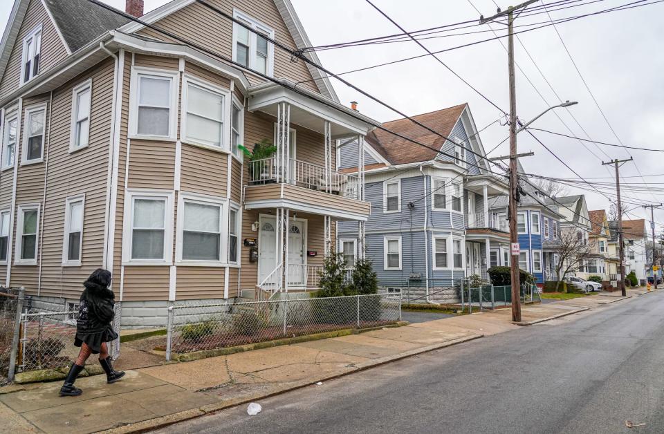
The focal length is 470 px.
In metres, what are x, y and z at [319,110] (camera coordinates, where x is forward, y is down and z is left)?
(15.07, -3.42, 0.39)

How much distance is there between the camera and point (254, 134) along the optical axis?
14.9m

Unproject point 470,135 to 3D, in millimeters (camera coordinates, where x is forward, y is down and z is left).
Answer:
(28531, -5004, -8467)

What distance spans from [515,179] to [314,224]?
7.55m

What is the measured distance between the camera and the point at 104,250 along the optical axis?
11188 millimetres

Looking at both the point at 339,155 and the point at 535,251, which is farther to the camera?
the point at 535,251

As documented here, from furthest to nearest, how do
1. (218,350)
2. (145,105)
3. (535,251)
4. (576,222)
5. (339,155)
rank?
(576,222), (535,251), (339,155), (145,105), (218,350)

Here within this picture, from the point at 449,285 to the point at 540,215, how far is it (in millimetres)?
18804

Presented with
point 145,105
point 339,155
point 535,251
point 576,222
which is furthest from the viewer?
point 576,222

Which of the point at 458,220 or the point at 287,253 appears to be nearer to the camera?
the point at 287,253

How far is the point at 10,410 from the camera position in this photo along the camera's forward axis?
5551 millimetres

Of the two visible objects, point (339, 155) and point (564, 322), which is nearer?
point (564, 322)

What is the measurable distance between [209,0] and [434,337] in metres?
12.0

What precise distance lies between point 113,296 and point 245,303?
287 cm

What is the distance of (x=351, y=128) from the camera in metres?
16.6

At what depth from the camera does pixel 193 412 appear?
227 inches

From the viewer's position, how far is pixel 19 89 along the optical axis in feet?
48.5

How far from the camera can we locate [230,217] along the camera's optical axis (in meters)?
13.4

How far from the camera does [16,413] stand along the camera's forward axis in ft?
17.9

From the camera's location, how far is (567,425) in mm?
5320

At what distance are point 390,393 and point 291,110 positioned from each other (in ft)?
33.4

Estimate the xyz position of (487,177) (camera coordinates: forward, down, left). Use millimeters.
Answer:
(26750, -2276, -8888)

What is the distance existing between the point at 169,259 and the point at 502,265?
2847 cm
